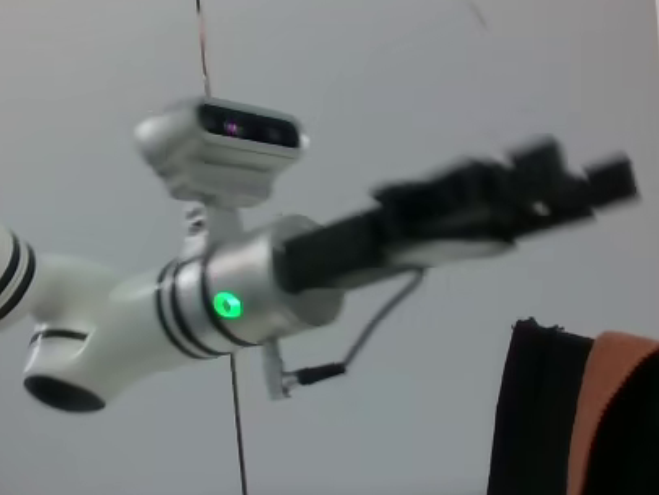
Looking at this photo, what's the depth of the spot at pixel <103, 163>? Answer: ~82.1 cm
Work out how far the spot at pixel <291, 33> is from the camera's viewpoint. Answer: ~85.5 cm
I want to know how far the spot at pixel <180, 99> is from the camera. Answer: ~83.5 cm
How far off is the spot at pixel <658, 268> from whoever took this picture? Answer: ~91.7 cm
What's the depth of the spot at pixel <364, 400> in this frame? Answer: ~86.2 cm
depth of the spot at pixel <476, 114> Answer: ~88.6 cm
i need the depth for the spot at pixel <424, 161> Answer: ~87.7 cm
What is the Euclidean distance between the spot at pixel <476, 114> and the spot at pixel <180, 99>? Answer: ~26.0 cm
